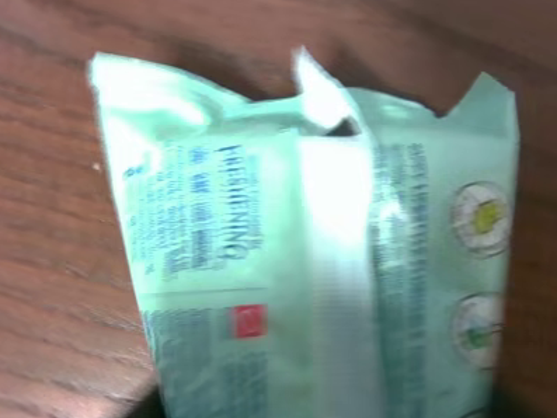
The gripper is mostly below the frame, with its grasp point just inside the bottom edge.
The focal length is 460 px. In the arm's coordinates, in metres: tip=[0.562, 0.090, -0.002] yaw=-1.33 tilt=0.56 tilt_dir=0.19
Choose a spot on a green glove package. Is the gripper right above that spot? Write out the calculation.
Green glove package: at (317, 240)
Where the gripper would land: (307, 407)
Gap right in the image ≈ 0.001 m
Gap up in the image ≈ 0.032 m
Image right, in the arm's axes = (cos(yaw), sin(yaw)) = (cos(-1.33), sin(-1.33)) = (0.238, -0.971)
Image up, in the arm's axes = (-sin(yaw), cos(yaw)) = (0.971, 0.238)
Move = gap right * image right + gap up * image up = 0.001 * (0.238, -0.971) + 0.032 * (0.971, 0.238) = (0.031, 0.007) m
New position = tip + move = (0.562, 0.090) + (0.031, 0.007) = (0.593, 0.097) m
Length of the move = sqrt(0.031^2 + 0.007^2) = 0.032 m
Lined up (within 0.02 m)? 0.032 >= 0.02, so no
